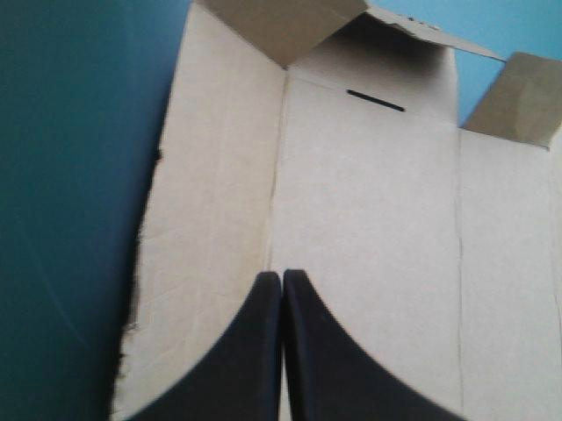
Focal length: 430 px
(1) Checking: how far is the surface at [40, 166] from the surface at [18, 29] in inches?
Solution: 3.8 inches or so.
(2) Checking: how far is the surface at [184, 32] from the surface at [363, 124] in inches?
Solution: 6.4 inches or so.
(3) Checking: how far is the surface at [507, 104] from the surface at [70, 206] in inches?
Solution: 14.7 inches or so.
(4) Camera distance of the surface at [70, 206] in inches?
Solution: 11.0 inches.
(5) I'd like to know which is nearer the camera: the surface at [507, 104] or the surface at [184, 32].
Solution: Pretty sure it's the surface at [184, 32].
